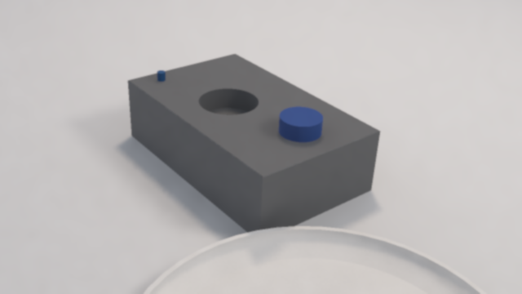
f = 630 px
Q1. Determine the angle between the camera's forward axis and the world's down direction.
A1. 60°

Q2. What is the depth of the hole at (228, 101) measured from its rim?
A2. 1.5cm

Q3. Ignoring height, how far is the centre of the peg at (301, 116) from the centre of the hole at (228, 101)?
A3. 5.8cm

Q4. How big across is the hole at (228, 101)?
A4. 3.9cm

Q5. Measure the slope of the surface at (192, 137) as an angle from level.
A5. 90°

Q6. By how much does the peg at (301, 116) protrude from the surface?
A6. 1.0cm

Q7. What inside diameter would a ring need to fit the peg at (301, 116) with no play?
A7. 2.6cm

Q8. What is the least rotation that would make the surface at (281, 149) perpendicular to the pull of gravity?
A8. 0°

